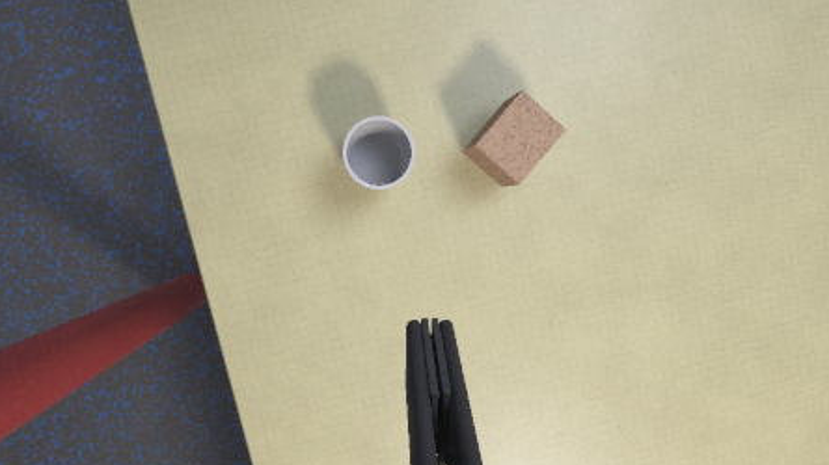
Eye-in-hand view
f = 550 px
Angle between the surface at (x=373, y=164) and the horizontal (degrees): 0
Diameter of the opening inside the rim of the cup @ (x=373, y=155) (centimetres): 5
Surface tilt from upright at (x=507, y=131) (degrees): 90
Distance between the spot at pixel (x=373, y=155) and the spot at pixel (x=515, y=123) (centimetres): 13
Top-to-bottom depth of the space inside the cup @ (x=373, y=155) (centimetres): 6
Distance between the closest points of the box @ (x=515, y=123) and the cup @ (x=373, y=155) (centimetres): 5
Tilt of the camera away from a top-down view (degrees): 7
